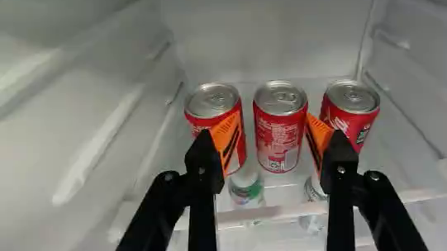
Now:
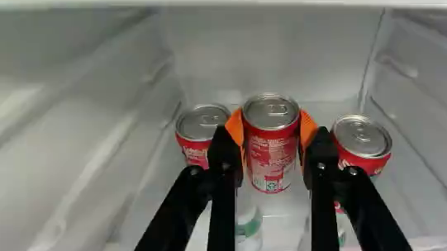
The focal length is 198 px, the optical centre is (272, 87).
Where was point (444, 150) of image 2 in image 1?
[433, 114]
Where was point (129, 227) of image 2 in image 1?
[141, 189]
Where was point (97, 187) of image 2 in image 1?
[110, 150]
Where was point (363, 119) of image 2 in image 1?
[355, 84]
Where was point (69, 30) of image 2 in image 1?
[75, 2]
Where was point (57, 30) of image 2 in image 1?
[64, 2]
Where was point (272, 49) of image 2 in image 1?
[269, 26]
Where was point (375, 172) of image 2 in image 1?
[364, 127]
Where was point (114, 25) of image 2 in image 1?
[115, 0]
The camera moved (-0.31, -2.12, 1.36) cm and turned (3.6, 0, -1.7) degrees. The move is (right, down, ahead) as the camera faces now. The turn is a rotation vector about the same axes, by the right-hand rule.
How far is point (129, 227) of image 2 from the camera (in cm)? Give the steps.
Same point in image 1: (141, 189)
Lens distortion: small
Without the rotation = (141, 189) rotated by (-3.6, 0, 1.7) degrees = (133, 201)
Parallax in y = 201 - 227 = -26 px
Pixels from centre = 201 - 87 = 114 px
Depth = (focal length · move down - pixels from centre · move ahead) / parallax = (198 · (-2.12) - 114 · 1.36) / (-26) = (-419.76 - 155.04) / (-26) = -574.8 / (-26) = 22.1 cm
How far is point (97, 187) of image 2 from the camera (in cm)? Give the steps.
Same point in image 1: (110, 150)
Lens distortion: small
Without the rotation = (110, 150) rotated by (-3.6, 0, 1.7) degrees = (104, 159)
Parallax in y = 159 - 187 = -28 px
Pixels from centre = 159 - 87 = 72 px
Depth = (focal length · move down - pixels from centre · move ahead) / parallax = (198 · (-2.12) - 72 · 1.36) / (-28) = (-419.76 - 97.92) / (-28) = -517.68 / (-28) = 18.5 cm
